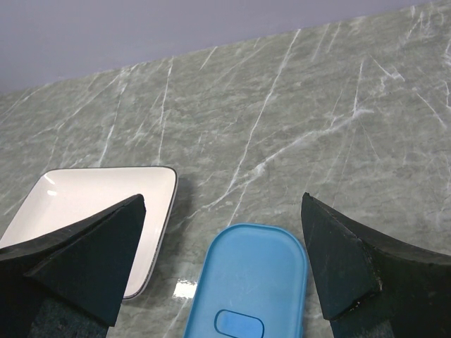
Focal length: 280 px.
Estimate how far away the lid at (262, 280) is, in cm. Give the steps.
True size ≈ 10.5 cm
Edges: (199, 280), (306, 280)
Size in pixels = 306 - 199 = 107 px
Distance from the camera = focal length × true size / size in pixels = 280 × 10.5 / 107 = 27.5 cm
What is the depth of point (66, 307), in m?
0.080
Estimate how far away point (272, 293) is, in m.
0.248
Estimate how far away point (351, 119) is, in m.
0.330
